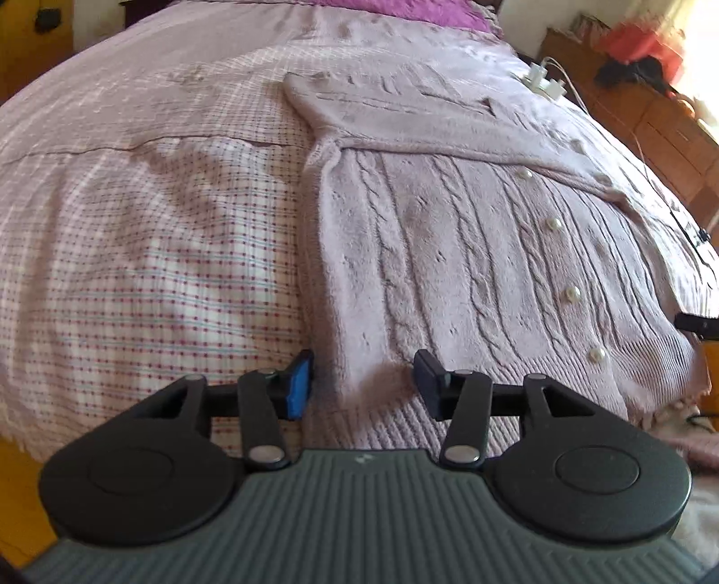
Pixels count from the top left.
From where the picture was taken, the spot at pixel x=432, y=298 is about 20 centimeters away.
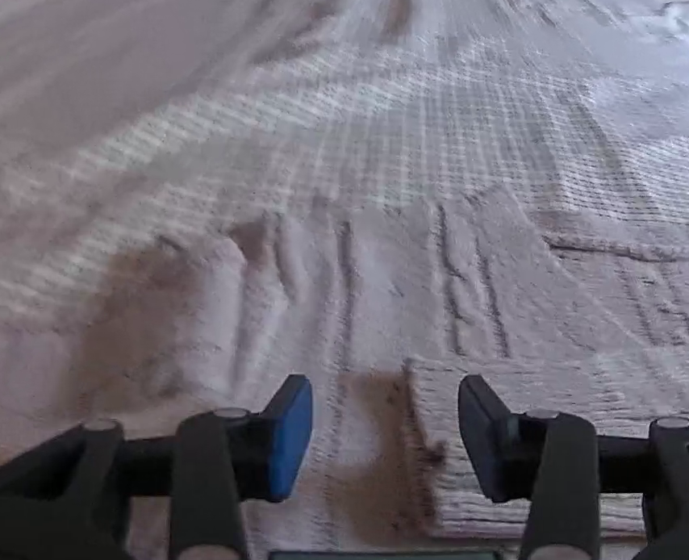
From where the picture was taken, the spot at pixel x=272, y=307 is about 24 centimeters away.
